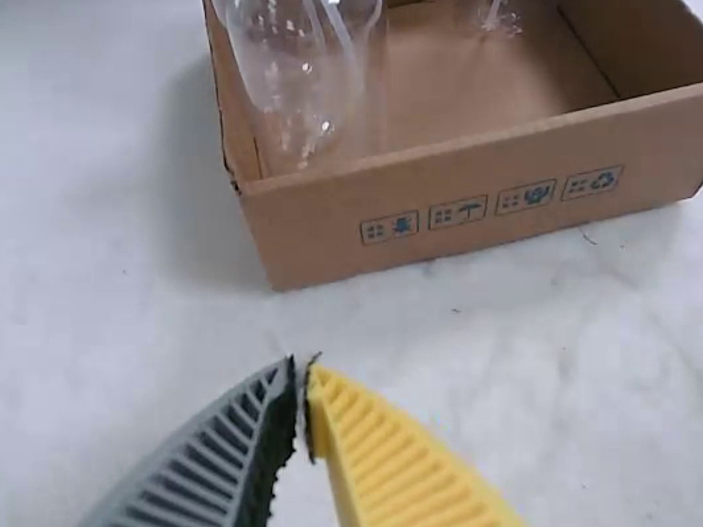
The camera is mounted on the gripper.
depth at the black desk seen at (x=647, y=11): Not visible.
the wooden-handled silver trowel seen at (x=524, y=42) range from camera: Not in this picture.
camera-to-spot at pixel (x=570, y=457) distance: 0.167 meters.
pixel of the box: (x=477, y=209)
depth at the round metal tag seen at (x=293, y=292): Not in this picture.
